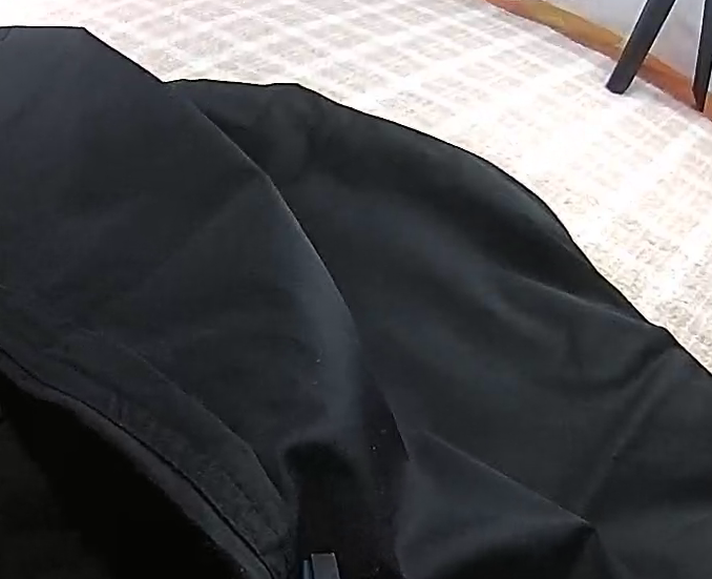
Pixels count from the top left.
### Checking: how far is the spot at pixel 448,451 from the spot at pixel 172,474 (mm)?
89 millimetres

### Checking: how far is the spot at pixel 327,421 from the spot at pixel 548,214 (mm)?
165 millimetres

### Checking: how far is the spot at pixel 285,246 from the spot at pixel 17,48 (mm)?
206 millimetres

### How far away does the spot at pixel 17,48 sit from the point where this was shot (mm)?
290 millimetres

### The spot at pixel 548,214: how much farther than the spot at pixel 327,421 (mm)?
121 millimetres

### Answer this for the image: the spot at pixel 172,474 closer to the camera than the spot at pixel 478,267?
yep

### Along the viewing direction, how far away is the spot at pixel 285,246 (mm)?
210 millimetres

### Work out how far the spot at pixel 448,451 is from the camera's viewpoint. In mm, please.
182 millimetres

